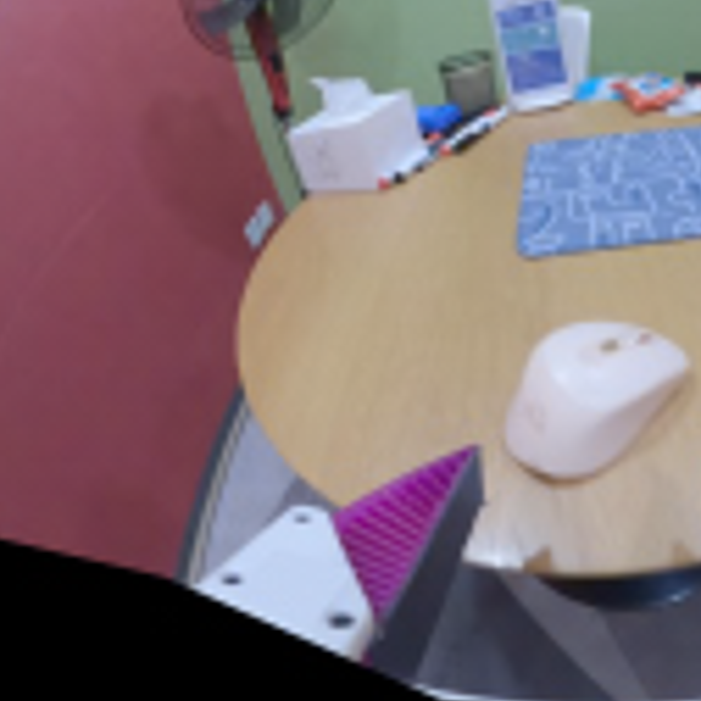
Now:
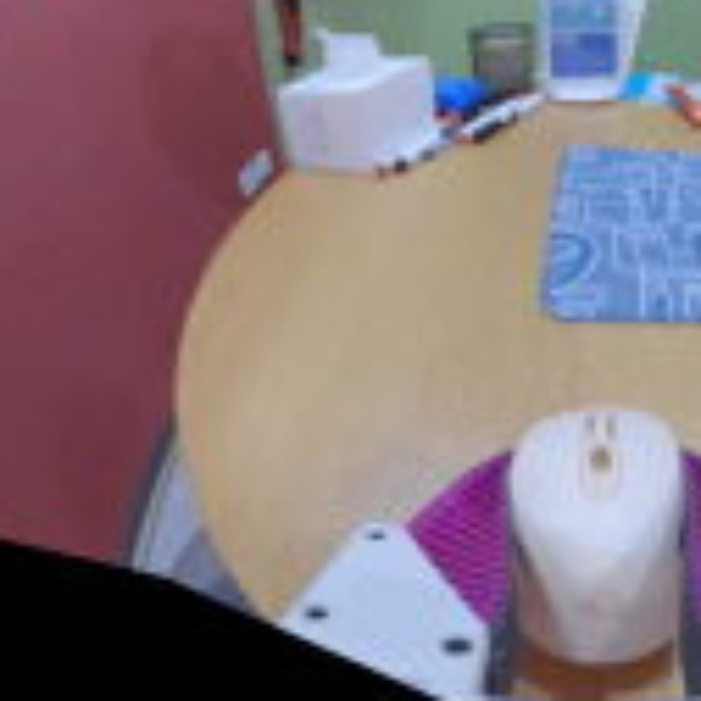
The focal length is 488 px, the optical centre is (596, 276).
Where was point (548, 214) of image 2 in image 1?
[517, 192]
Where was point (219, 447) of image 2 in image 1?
[280, 387]
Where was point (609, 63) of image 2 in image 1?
[559, 74]
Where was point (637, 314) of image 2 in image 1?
[588, 245]
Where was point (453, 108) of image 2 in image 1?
[434, 129]
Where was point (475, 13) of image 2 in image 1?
[440, 49]
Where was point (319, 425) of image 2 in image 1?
[360, 353]
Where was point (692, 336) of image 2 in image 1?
[632, 254]
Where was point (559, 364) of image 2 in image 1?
[532, 285]
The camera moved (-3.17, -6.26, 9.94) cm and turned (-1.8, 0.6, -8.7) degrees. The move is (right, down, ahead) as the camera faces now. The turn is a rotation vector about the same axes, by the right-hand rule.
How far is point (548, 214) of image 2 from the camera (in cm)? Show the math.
In image 1: (517, 192)
Lens distortion: small
Without the rotation = (517, 192) rotated by (1.8, -0.6, 8.7) degrees = (526, 165)
Shift in y = 165 - 214 = -49 px
Pixels from centre = 165 - 276 = -111 px
Depth = (focal length * move down - pixels from centre * move ahead) / shift = (488 * (-6.26) - (-111) * 9.94) / (-49) = (-3054.88 - (-1103.34)) / (-49) = -1951.54 / (-49) = 39.8 cm
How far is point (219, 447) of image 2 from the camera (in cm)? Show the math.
In image 1: (280, 387)
Lens distortion: too large to triangulate
Estimated depth ~ 20.3 cm
